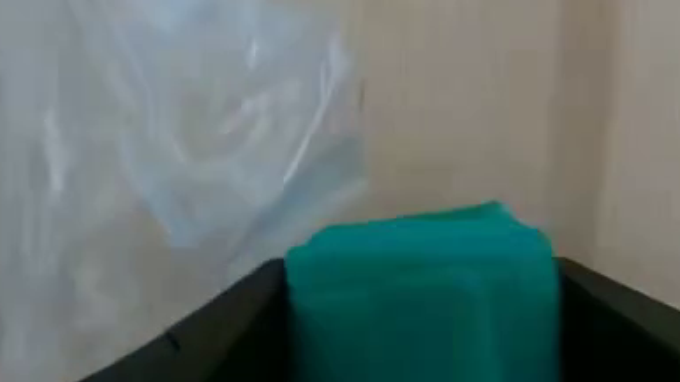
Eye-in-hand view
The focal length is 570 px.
Need depth of the spot at (36, 110) from the camera. Answer in cm.
Roughly 12.2 centimetres.
Is the spot at (460, 206) less than 20 centimetres out from the lens? Reply YES or NO.
YES.
What depth would a depth sensor at the camera report for the spot at (369, 106)? Answer in cm.
Roughly 12.1 centimetres.
What is the depth value of the spot at (376, 4)? Answer in cm.
Roughly 12.2 centimetres.
Give the depth of the spot at (333, 319) relative to the camera. Answer in cm.
Roughly 8.9 centimetres.
